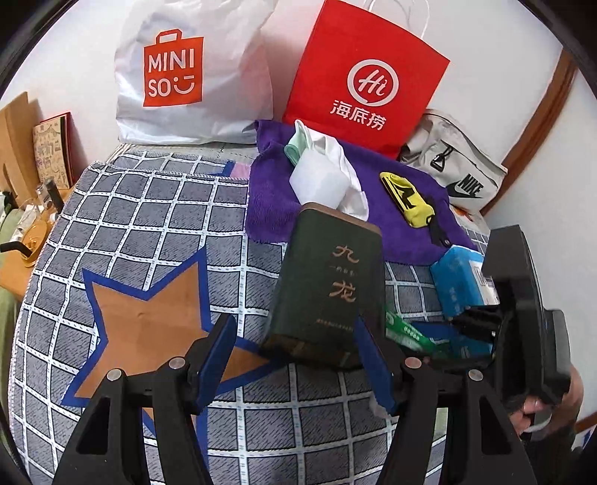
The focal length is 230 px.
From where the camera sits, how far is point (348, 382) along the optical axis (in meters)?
0.173

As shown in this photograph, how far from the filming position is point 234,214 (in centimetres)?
23.5

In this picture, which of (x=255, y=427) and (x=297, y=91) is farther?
(x=297, y=91)

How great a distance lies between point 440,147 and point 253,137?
0.370m

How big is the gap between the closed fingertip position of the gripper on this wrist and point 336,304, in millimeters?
29

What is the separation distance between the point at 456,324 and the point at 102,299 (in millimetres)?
330

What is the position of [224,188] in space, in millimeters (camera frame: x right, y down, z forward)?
(-84, -85, 256)

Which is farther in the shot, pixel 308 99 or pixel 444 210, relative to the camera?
pixel 444 210

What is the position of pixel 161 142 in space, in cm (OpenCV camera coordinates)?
(-19.7, -17.3, 26.6)

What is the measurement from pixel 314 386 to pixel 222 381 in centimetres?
7.3

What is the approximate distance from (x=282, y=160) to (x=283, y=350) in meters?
0.218

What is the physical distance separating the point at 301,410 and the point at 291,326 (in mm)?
83

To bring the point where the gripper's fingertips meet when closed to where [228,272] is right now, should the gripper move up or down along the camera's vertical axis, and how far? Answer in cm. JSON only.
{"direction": "up", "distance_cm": 2.3}

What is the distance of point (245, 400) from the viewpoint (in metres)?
0.145

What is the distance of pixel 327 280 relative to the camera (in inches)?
5.89

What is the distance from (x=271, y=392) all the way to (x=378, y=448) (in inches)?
4.45

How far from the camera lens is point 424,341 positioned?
0.188m

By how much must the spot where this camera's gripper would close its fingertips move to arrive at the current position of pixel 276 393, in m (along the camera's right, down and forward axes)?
(-0.014, 0.069, 0.024)

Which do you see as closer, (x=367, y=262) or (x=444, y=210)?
(x=367, y=262)

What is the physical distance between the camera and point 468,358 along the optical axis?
0.128 meters

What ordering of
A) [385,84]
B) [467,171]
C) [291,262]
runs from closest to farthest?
[291,262], [385,84], [467,171]

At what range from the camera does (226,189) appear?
0.256m

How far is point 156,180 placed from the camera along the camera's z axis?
9.10 inches

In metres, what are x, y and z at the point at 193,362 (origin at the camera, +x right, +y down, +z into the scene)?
(-0.038, 0.038, 0.073)

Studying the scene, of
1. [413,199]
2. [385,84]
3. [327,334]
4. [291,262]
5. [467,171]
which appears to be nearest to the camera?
[327,334]

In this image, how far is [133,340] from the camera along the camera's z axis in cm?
13.9

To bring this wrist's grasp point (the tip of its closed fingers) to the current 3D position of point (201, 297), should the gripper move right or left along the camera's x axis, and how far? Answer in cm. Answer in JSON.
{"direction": "left", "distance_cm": 7.8}
